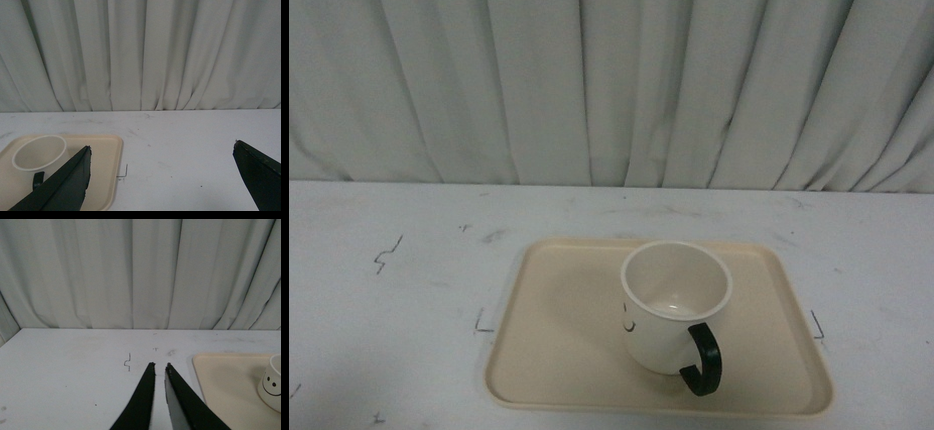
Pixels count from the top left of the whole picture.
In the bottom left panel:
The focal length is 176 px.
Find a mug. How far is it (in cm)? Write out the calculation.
Position in the image: (270, 397)
Opposite edges: (269, 359), (269, 406)
Apparent size = 406 - 359 = 47 px
True size: about 9.6 cm
Distance = focal length * true size / apparent size = 176 * 9.6 / 47 = 35.9 cm
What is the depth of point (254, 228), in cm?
42.3
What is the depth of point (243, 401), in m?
0.373
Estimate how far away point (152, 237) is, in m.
0.436
